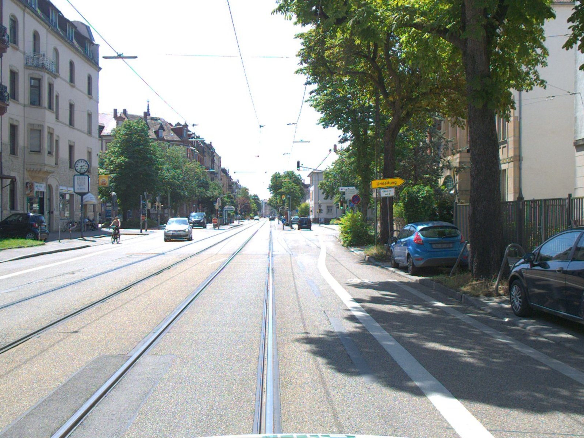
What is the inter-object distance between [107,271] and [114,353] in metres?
9.98

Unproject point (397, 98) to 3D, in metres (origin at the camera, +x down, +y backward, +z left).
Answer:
(-4.51, -23.23, -4.14)

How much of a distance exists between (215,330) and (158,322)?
1130 millimetres

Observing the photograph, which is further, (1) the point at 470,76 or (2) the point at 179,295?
(1) the point at 470,76

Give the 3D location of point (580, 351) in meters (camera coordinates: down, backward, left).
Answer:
(1.58, -7.47, -3.61)

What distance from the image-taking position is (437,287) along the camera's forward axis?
13.9 meters

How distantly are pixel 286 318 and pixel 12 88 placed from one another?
37057mm

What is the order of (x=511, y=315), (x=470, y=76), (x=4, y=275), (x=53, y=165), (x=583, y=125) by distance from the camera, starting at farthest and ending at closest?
(x=53, y=165)
(x=583, y=125)
(x=4, y=275)
(x=470, y=76)
(x=511, y=315)

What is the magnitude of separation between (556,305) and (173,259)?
1408 cm

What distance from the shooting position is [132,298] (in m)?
10.7

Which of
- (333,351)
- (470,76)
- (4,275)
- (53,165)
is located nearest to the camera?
(333,351)

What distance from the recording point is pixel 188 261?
1935cm

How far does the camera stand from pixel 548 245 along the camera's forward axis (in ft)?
30.2

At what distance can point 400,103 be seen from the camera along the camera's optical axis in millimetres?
24151

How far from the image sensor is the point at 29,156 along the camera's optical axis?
1596 inches

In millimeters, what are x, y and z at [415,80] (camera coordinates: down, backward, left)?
(-4791, -21538, -4497)

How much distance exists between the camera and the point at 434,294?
1256 cm

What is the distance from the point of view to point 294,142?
58462 millimetres

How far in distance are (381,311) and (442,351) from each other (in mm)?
2956

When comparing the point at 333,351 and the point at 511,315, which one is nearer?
the point at 333,351

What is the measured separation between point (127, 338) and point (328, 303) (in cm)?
418

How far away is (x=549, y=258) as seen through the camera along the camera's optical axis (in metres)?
9.06
